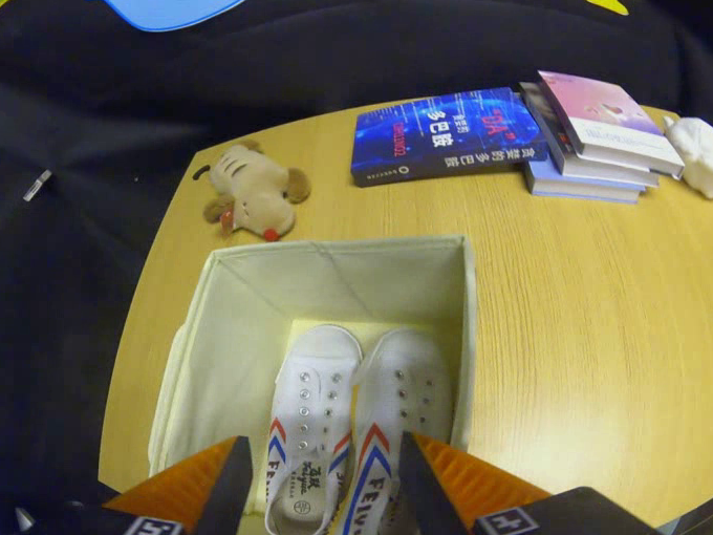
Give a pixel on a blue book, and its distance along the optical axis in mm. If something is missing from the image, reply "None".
(x=448, y=133), 431 mm
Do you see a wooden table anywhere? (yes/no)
yes
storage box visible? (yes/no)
yes
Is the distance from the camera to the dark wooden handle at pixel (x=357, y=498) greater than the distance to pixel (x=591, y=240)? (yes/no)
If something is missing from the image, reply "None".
None
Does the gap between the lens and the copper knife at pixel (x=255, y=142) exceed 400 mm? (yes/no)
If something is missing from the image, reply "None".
None
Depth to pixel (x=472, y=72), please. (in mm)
575 mm
